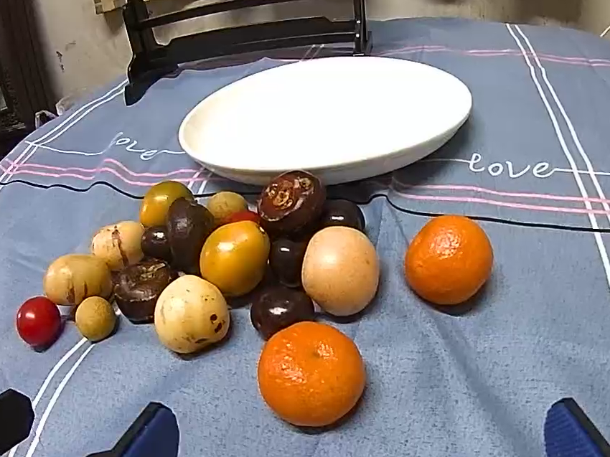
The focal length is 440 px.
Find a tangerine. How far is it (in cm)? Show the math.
Position in the image: (311, 371)
Edge pixels: (257, 374), (364, 374)
Size in pixels = 364 − 257 = 107 px
True size ≈ 4.4 cm
Distance from the camera = focal length × true size ÷ size in pixels = 440 × 4.4 ÷ 107 = 18.1 cm
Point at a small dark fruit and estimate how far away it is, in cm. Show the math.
Position in the image: (279, 306)
Edge pixels: (251, 321), (307, 296)
Size in pixels = √((307 − 251)² + (321 − 296)²) = 61 px
True size ≈ 3.1 cm
Distance from the camera = focal length × true size ÷ size in pixels = 440 × 3.1 ÷ 61 = 22.4 cm
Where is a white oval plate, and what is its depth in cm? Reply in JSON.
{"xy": [342, 119], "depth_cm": 38.9}
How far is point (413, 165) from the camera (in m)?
0.330
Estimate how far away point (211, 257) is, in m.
0.222
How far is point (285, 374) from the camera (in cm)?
16.9
